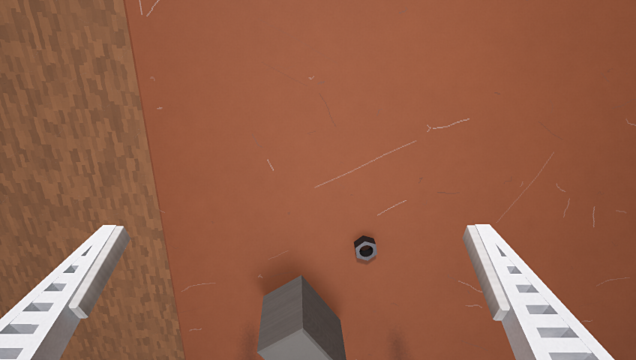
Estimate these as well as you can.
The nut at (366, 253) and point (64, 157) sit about 1.266 metres from each other.
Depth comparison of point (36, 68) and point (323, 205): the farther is point (36, 68).
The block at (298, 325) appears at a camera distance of 0.240 metres.
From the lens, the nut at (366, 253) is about 0.277 metres away.
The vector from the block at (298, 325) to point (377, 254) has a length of 0.085 metres.
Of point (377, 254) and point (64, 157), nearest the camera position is point (377, 254).
